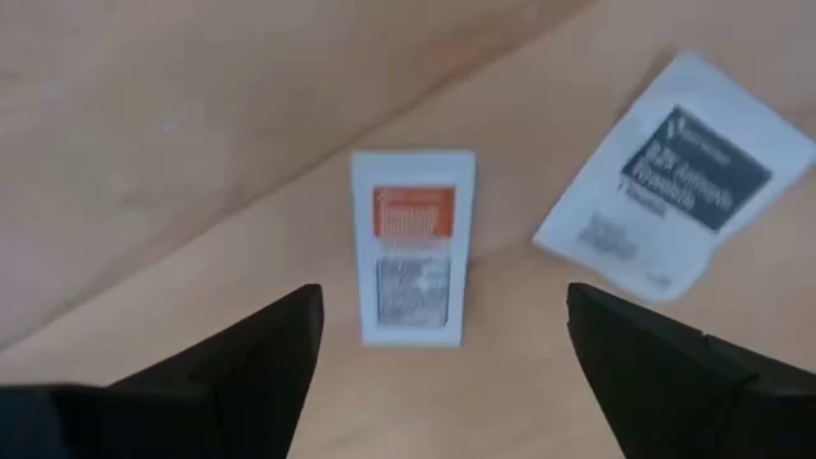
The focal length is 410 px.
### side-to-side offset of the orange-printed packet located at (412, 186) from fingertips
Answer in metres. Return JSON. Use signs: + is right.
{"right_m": -0.010}

